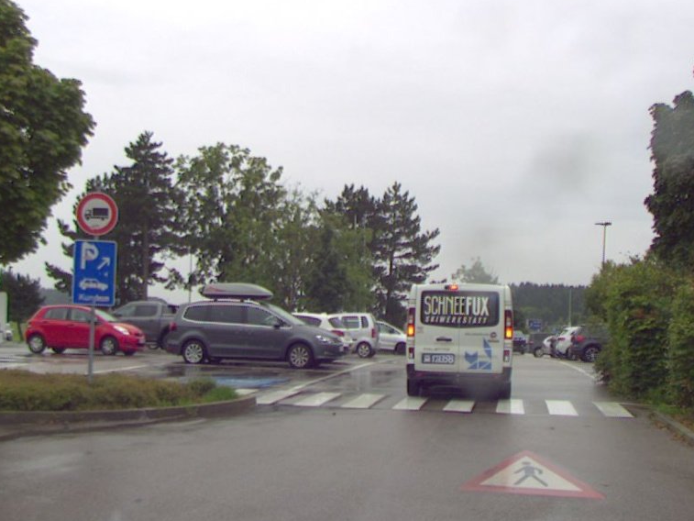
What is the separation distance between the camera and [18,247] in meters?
13.2

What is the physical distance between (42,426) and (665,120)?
14567mm

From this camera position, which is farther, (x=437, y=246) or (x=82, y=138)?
(x=437, y=246)

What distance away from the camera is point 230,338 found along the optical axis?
23838 mm

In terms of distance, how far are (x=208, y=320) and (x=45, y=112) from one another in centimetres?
1146

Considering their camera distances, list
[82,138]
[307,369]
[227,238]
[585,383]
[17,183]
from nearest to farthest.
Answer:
1. [17,183]
2. [82,138]
3. [585,383]
4. [307,369]
5. [227,238]

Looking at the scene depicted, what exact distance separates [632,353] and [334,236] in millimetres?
41375

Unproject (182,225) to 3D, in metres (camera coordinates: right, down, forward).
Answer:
(-11.71, -2.35, 64.35)

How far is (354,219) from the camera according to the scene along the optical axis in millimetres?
69418

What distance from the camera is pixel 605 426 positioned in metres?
11.7

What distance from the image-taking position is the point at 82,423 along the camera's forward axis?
1120 centimetres

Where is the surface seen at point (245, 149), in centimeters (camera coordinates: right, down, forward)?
(-766, -787, 6780)

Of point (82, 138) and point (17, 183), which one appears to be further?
point (82, 138)

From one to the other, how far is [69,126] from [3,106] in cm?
127

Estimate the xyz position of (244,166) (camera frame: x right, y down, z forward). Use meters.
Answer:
(-7.53, -6.50, 66.27)

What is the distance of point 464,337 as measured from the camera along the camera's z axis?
1555cm

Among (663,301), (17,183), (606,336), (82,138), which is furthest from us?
(606,336)

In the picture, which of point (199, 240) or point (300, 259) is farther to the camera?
point (199, 240)

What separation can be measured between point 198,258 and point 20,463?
63.6m

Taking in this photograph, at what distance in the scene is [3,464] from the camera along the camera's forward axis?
8091 mm

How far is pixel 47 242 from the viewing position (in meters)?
13.6

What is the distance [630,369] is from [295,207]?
43.9 metres

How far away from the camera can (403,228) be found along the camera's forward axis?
229ft
